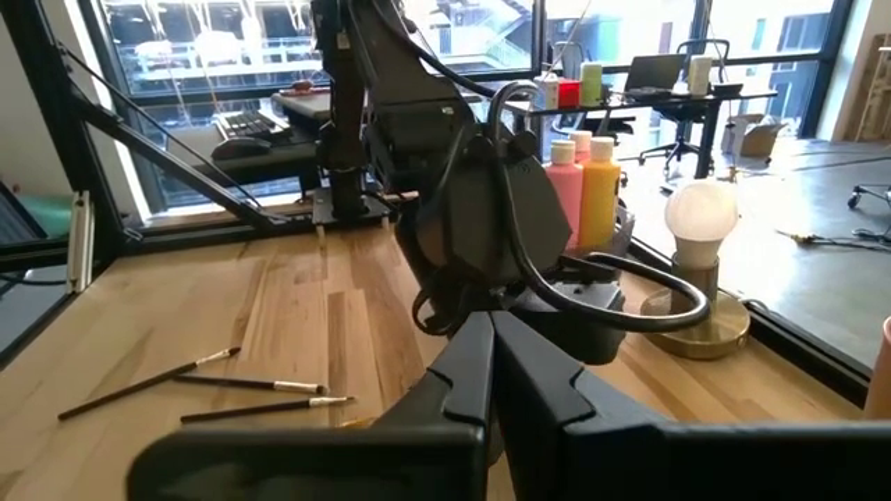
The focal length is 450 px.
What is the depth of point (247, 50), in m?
3.19
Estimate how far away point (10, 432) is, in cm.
36.8
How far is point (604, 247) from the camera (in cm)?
53.3
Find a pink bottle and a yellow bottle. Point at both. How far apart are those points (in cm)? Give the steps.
Pink bottle: pixel (564, 171), depth ≈ 50.6 cm
Yellow bottle: pixel (602, 169), depth ≈ 51.2 cm
Gap in the image plane ≈ 4.4 cm
Depth gap = 51.2 − 50.6 = 0.6 cm
Straight-line distance = √(gap in the image plane² + depth gap²) = √(4.4² + 0.6²) = 4.4 cm
